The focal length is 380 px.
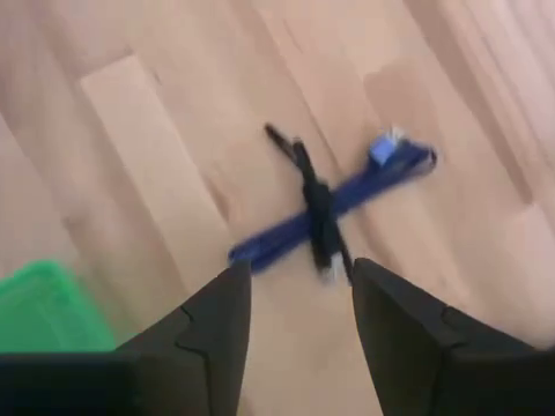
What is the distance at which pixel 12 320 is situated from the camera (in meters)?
0.226

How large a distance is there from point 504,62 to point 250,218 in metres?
0.246

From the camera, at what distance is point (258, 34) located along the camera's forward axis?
269 mm

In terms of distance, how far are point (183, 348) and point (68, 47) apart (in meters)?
0.257

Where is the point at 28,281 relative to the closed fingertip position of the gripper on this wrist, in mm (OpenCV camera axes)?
(-133, 18, 74)

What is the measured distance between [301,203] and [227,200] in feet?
0.172

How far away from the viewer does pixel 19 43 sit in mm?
237

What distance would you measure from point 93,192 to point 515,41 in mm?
349

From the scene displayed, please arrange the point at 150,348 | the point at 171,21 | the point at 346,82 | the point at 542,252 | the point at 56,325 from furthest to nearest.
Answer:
the point at 542,252 > the point at 346,82 > the point at 171,21 > the point at 56,325 > the point at 150,348

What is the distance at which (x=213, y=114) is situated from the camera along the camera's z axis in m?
0.260

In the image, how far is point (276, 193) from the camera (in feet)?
0.871

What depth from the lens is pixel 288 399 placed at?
0.850 ft

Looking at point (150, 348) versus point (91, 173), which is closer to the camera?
point (150, 348)

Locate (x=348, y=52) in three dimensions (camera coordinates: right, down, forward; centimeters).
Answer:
(5.3, -11.7, 28.2)

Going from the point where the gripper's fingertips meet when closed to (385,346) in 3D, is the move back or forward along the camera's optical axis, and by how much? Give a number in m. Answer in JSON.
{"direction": "back", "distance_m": 0.025}

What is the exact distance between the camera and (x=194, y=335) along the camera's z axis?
0.061m

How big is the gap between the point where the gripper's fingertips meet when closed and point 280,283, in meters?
0.157

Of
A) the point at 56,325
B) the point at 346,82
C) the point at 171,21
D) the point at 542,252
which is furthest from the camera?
the point at 542,252

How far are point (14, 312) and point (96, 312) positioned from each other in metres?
0.046

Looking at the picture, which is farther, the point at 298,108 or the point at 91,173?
the point at 298,108

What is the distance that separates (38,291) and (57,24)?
0.172 meters

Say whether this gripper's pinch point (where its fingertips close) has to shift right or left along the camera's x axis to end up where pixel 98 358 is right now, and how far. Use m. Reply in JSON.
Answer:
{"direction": "left", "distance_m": 0.025}

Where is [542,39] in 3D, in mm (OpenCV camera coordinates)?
(223, -141, 317)

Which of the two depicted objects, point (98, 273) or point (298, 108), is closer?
point (98, 273)

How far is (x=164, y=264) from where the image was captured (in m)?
0.248

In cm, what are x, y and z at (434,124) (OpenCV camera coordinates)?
(12.2, -6.5, 29.3)

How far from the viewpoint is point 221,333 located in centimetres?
6.3
